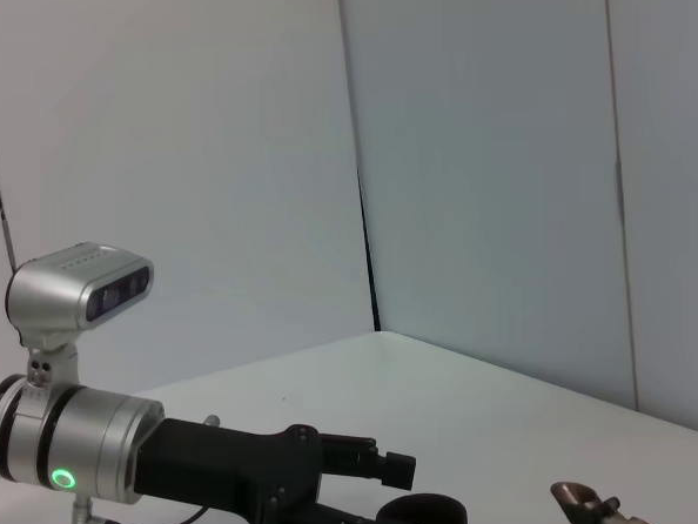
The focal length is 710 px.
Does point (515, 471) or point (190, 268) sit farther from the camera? point (190, 268)
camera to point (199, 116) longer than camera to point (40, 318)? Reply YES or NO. YES
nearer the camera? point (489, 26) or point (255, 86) point (489, 26)
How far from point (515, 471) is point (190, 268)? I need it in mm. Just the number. 446
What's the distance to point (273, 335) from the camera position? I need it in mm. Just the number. 862
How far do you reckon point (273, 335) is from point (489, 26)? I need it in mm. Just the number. 430
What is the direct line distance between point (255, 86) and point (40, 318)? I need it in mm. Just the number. 551
